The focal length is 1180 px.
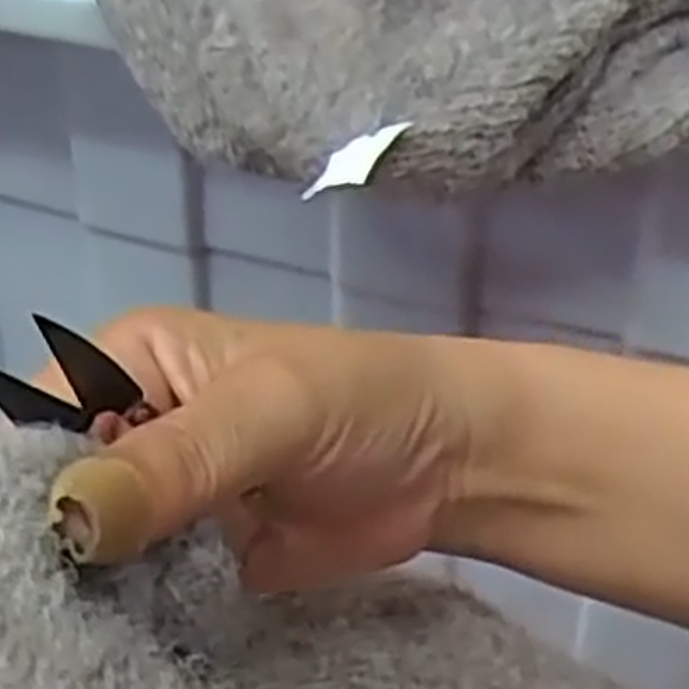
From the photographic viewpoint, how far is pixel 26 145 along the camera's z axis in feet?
1.986

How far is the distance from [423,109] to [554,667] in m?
0.182

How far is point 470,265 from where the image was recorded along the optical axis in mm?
560

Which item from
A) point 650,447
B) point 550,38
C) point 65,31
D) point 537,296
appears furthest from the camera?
point 537,296

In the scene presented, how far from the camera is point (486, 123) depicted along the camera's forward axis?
401 mm

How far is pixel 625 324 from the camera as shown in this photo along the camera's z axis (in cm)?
54.5

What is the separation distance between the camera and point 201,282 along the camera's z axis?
24.54 inches

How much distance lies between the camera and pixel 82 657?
194 mm

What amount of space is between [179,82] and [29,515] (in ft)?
0.943

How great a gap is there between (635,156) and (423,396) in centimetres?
20.2

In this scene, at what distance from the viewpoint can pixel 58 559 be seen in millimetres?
204

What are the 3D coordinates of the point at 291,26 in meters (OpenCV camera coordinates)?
(-0.019, -0.113, 0.412)

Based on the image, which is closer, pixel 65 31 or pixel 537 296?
pixel 65 31

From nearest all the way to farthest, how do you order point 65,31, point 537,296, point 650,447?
point 650,447, point 65,31, point 537,296

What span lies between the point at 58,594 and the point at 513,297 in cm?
39.2

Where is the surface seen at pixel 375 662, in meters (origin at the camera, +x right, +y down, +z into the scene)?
(0.008, 0.081, 0.316)

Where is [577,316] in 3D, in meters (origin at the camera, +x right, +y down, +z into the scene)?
(0.111, -0.013, 0.560)

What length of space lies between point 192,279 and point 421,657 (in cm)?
33.3

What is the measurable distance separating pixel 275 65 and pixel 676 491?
19.7 centimetres

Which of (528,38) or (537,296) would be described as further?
(537,296)

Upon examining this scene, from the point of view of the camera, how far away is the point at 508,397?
29.2cm

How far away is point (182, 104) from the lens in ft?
1.510

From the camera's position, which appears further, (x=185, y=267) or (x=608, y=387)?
(x=185, y=267)
